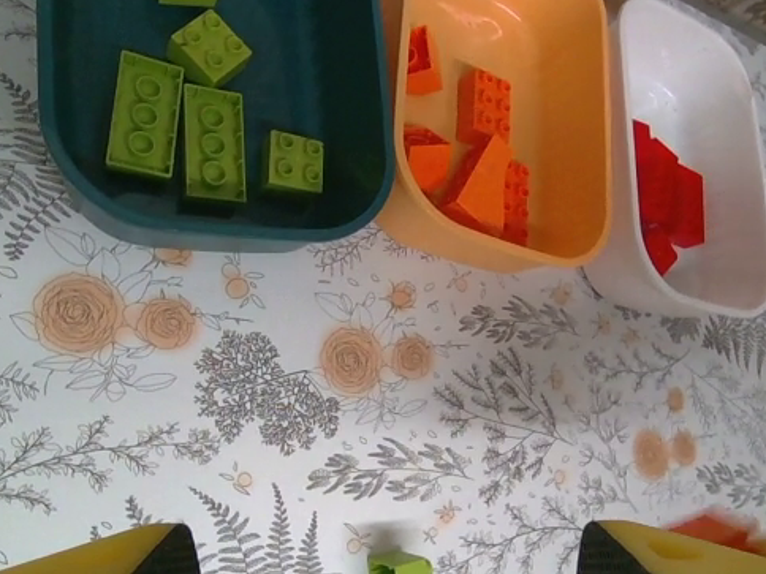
the small light green plastic brick at pixel <146, 98> grip opening:
1.3 inches
